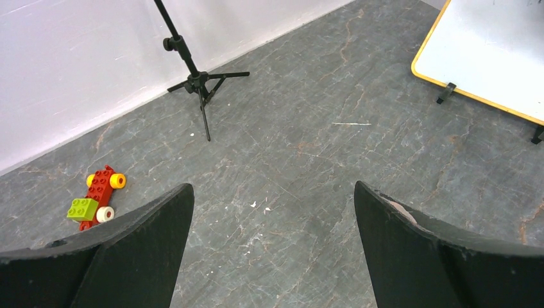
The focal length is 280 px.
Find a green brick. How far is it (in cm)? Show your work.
Location: (82, 211)
Edges: (71, 205), (94, 213)
Span in pixels = sqrt((94 - 71)**2 + (213 - 205)**2) = 24 px
Actual span ~ 3.8 cm
Distance = focal length * actual span / span in pixels = 280 * 3.8 / 24 = 44.3 cm
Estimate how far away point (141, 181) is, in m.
0.510
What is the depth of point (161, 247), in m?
0.105
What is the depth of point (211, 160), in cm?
51.3
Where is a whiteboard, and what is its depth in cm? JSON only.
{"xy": [480, 54], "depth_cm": 46.1}
